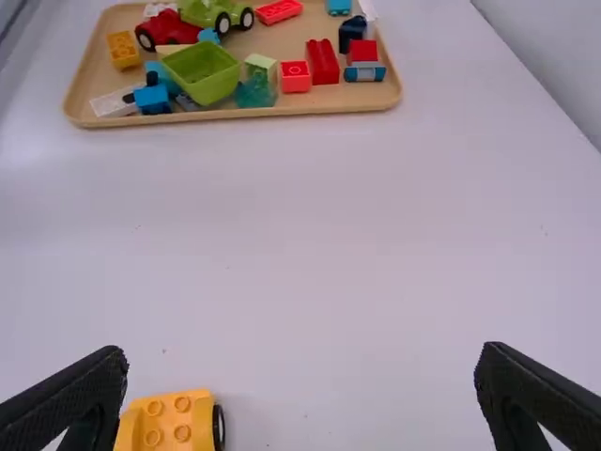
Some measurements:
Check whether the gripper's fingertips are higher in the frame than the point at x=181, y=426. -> yes
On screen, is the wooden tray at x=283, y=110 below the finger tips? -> no
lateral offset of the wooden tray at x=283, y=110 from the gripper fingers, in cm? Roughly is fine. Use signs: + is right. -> -2
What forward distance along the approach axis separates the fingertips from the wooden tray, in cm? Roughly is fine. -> 35
